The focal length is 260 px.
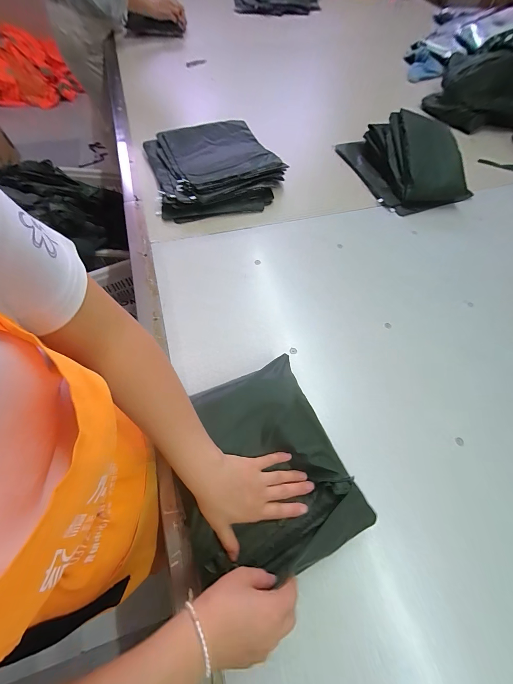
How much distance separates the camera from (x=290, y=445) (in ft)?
1.269

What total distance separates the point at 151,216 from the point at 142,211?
0.031m

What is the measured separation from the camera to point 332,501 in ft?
1.196

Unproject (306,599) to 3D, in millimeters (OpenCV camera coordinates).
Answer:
(69, 354, 363)

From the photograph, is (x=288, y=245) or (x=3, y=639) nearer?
(x=3, y=639)

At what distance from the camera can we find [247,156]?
75.9 cm

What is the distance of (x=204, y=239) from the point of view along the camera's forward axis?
2.140ft

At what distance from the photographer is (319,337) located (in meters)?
0.552

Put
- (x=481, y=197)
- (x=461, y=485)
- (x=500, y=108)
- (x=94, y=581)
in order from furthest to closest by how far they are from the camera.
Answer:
(x=500, y=108), (x=481, y=197), (x=461, y=485), (x=94, y=581)

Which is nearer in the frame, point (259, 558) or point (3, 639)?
point (3, 639)

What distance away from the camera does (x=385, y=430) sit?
487 millimetres

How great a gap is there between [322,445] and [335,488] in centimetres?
5.7

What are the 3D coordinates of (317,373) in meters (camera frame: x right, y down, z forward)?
(0.121, 0.062, 0.526)

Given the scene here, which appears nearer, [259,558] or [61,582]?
[61,582]

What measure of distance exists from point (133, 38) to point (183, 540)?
1.888m

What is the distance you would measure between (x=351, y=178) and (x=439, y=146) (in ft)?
0.770

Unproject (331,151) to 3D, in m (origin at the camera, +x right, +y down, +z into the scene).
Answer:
(0.250, -0.635, 0.880)

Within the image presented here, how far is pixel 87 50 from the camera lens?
3.605 ft

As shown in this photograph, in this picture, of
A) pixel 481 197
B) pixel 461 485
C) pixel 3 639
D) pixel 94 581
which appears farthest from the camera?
pixel 481 197

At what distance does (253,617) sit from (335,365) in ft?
1.286

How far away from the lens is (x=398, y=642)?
0.349 metres

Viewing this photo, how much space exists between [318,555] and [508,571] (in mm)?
289

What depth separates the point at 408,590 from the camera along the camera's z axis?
0.376 m
